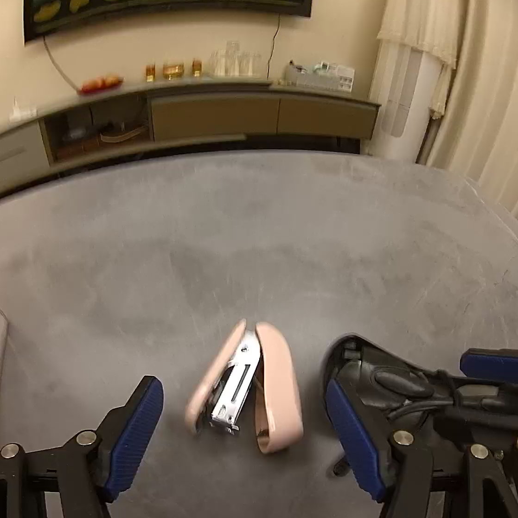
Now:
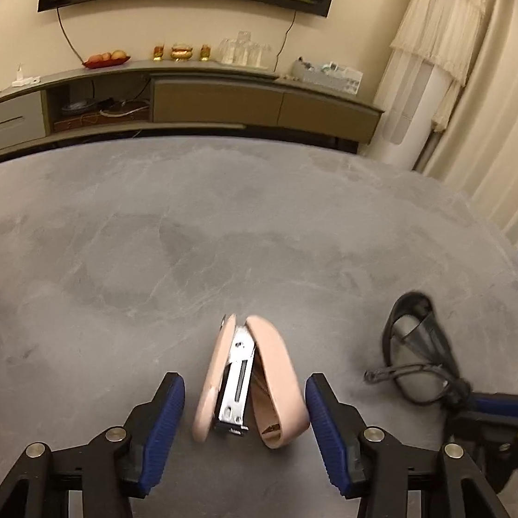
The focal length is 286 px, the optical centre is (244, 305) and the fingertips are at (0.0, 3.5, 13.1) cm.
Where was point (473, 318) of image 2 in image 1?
[490, 309]
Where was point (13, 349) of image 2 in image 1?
[38, 383]
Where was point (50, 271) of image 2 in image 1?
[67, 305]
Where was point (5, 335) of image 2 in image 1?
[29, 370]
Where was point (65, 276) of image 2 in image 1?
[82, 309]
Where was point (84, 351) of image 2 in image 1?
[107, 381]
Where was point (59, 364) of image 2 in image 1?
[84, 394]
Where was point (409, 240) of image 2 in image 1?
[418, 236]
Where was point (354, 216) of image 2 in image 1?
[362, 219]
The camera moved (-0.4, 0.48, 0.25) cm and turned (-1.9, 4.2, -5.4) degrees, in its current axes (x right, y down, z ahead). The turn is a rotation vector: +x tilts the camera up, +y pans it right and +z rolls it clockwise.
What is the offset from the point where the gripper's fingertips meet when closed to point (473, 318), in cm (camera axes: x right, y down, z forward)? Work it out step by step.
Same point in image 1: (490, 309)
Lens distortion: too large to triangulate
Depth by eye ≈ 20.0 cm
Right of the camera ≈ 21.0 cm
Down from the camera ≈ 1.2 cm
Offset = (right, down, depth) - fingertips = (21.0, 1.2, 20.0) - (0.0, 3.5, 13.1) = (21.0, -2.3, 6.9) cm
Between the fingers? no
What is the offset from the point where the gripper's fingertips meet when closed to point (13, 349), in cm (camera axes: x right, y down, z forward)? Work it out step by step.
Same point in image 1: (38, 383)
Lens distortion: too large to triangulate
Depth by eye ≈ 11.9 cm
Right of the camera ≈ -12.9 cm
Down from the camera ≈ 2.4 cm
Offset = (right, down, depth) - fingertips = (-12.9, 2.4, 11.9) - (0.0, 3.5, 13.1) = (-12.9, -1.1, -1.2) cm
Between the fingers? no
